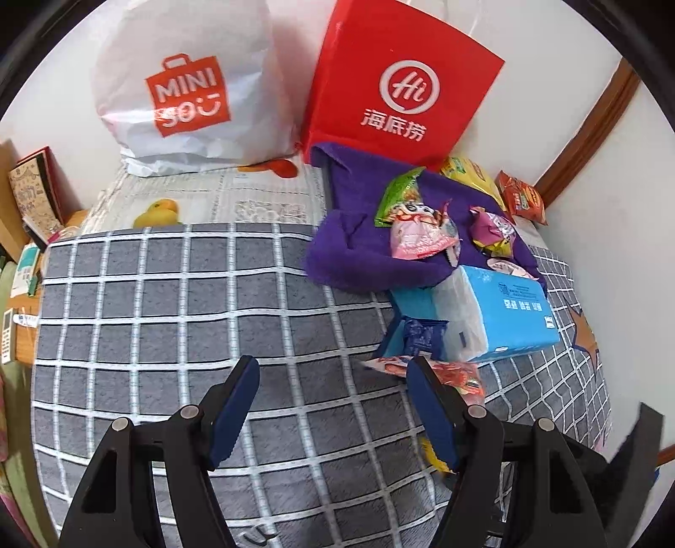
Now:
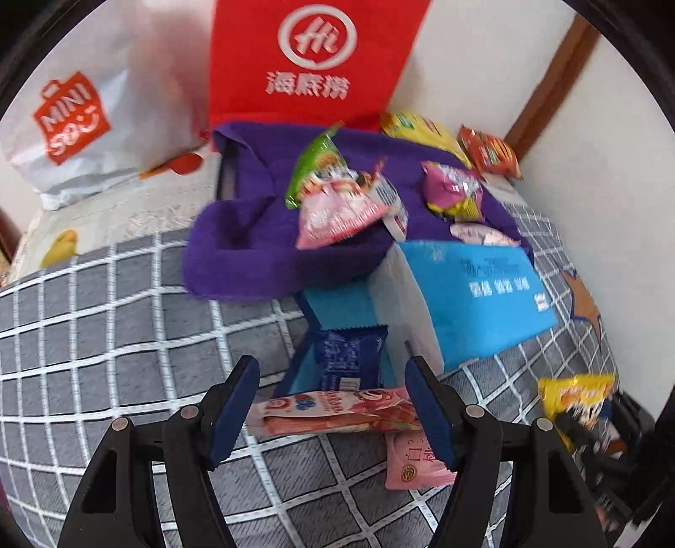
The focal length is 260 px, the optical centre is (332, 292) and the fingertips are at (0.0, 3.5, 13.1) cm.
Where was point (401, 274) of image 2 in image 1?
[463, 288]
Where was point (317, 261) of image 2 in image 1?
[406, 270]
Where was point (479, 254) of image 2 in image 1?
[511, 282]
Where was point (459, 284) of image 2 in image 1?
[498, 299]
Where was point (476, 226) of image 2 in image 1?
[506, 261]
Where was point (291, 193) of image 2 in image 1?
[381, 215]
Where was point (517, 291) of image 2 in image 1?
[533, 310]
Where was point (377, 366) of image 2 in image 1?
[442, 347]
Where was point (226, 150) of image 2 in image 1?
[326, 166]
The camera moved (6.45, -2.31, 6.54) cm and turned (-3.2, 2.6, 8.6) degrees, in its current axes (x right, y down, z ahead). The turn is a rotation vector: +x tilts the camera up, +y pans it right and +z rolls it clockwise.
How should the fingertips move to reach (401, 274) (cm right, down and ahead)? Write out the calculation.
In image 1: (463, 288)
Lens distortion: too large to triangulate
Depth: about 15.7 cm
Right of the camera = (x - centre x) * depth / focal length = (401 - 332) * 15.7 / 260 = 4.2 cm
Down from the camera = (y - centre y) * depth / focal length = (274 - 292) * 15.7 / 260 = -1.1 cm
Offset = (right, down, depth) - fingertips = (4.2, -1.1, 15.7) - (0.0, 3.5, 13.1) = (4.2, -4.6, 2.6) cm
Is that point where the fingertips would close? no
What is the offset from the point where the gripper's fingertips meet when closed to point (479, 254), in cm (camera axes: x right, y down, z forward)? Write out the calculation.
In image 1: (511, 282)
Lens distortion: too large to triangulate
Depth: about 16.9 cm
Right of the camera: about 10.9 cm
Down from the camera: about -2.8 cm
Offset = (right, down, depth) - fingertips = (10.9, -2.8, 16.9) - (0.0, 3.5, 13.1) = (10.9, -6.3, 3.8) cm
Is that point where the fingertips would close? no
